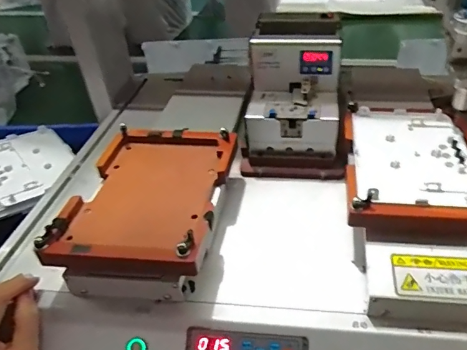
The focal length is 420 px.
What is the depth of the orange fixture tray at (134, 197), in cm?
49.8
